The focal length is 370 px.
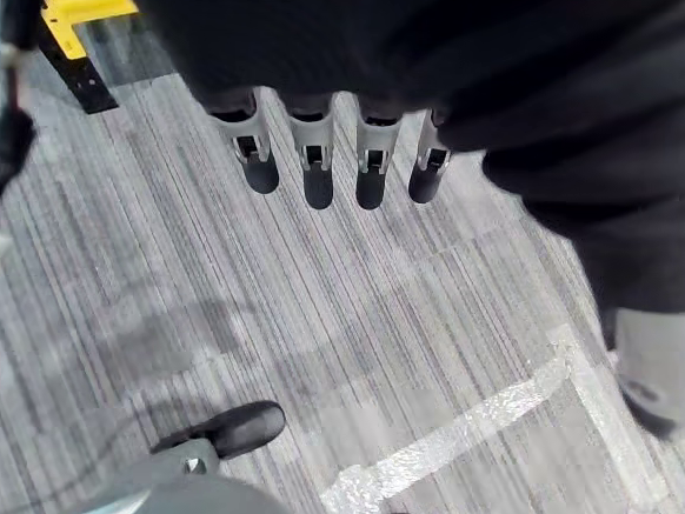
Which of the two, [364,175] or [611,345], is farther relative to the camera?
[364,175]

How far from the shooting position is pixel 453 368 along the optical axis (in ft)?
2.065

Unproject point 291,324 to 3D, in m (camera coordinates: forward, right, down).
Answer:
(0.600, -0.084, 0.111)

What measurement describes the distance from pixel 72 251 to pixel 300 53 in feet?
2.095

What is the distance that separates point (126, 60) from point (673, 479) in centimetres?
125.5

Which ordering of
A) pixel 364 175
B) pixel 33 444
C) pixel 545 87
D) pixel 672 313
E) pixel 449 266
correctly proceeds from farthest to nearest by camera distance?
pixel 449 266
pixel 33 444
pixel 364 175
pixel 672 313
pixel 545 87

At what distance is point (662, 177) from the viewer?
0.207 feet

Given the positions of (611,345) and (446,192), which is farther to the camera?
(446,192)

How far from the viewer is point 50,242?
22.52 inches

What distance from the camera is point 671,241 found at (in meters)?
0.071

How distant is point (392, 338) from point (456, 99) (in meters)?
0.585

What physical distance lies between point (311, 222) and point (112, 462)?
0.465m

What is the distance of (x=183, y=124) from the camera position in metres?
0.658

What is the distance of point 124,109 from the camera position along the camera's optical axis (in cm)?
64.6

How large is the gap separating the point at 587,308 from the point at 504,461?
13.60 inches

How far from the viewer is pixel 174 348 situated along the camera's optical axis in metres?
0.561

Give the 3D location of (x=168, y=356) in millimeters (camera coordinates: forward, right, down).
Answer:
(557, -263, 153)

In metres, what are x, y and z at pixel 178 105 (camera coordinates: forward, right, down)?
(0.665, -0.285, -0.263)

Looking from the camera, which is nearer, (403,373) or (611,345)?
(611,345)

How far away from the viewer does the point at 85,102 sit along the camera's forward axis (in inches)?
23.88

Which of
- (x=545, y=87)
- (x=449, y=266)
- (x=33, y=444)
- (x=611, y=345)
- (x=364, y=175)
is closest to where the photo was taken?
(x=545, y=87)

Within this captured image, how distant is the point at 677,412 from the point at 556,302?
689 millimetres

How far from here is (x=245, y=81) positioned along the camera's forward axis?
0.319 ft
